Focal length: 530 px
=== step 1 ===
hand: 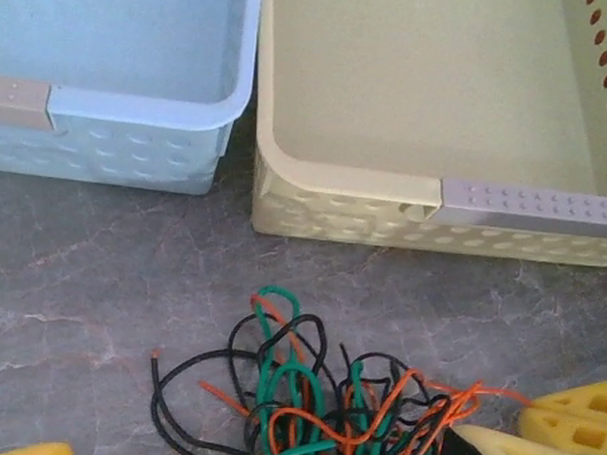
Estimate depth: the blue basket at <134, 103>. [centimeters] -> 17.0
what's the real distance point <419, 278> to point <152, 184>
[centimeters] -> 13.8
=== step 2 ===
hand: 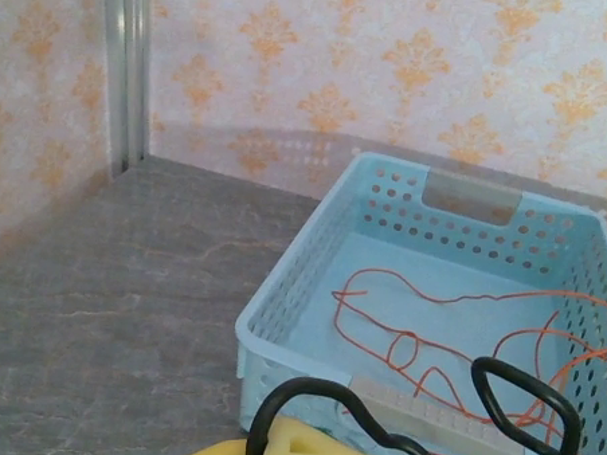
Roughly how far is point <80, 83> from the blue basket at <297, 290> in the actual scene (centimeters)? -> 31.6
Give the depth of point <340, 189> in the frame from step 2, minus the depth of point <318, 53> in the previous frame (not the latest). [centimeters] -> 12.7
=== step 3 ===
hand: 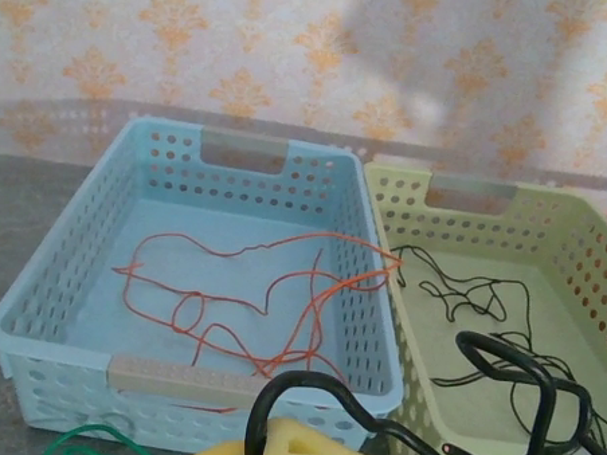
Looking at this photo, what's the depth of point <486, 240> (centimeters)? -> 52.6
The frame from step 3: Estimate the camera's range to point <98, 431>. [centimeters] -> 28.2
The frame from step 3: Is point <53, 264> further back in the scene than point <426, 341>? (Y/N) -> N
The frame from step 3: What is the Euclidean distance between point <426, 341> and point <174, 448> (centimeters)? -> 21.5
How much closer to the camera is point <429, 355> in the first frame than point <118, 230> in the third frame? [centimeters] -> 18.7
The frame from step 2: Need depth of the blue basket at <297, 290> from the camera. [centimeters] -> 37.6
